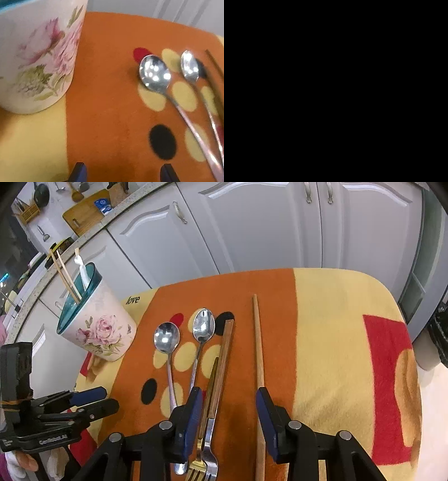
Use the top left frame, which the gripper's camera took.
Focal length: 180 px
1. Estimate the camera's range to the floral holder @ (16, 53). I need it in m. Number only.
0.083
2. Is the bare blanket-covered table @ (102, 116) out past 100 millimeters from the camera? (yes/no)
Yes
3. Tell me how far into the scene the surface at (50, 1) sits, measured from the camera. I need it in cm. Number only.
7.2
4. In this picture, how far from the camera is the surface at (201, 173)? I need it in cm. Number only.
14.2
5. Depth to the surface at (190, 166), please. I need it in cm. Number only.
14.5
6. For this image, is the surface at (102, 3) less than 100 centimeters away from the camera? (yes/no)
Yes
